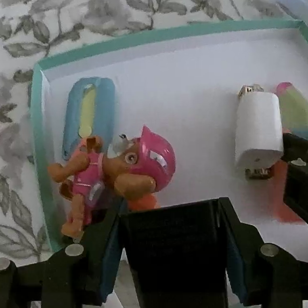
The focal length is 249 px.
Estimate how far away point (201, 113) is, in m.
0.209
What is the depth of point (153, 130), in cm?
20.0
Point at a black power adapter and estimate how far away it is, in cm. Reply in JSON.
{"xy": [178, 259], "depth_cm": 9.0}
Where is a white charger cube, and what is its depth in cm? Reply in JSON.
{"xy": [258, 129], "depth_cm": 14.7}
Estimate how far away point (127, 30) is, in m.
0.243
